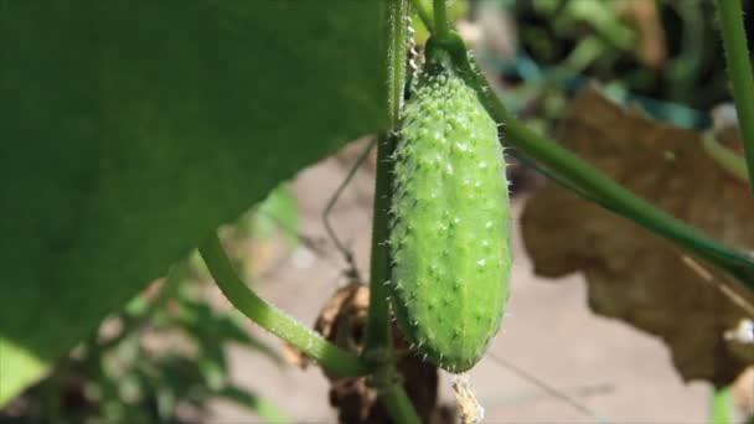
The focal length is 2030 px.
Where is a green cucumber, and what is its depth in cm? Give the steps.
Pixel: (448, 223)
Edge pixels: (445, 62), (453, 370)
Size in pixels = sqrt((453 - 445)^2 + (370 - 62)^2) = 308 px
Physical size: about 7.8 cm
Depth = focal length * physical size / size in pixels = 2030 * 7.8 / 308 = 51.4 cm
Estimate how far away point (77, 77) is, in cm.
42.9
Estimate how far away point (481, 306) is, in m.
0.51
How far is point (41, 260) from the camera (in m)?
0.42
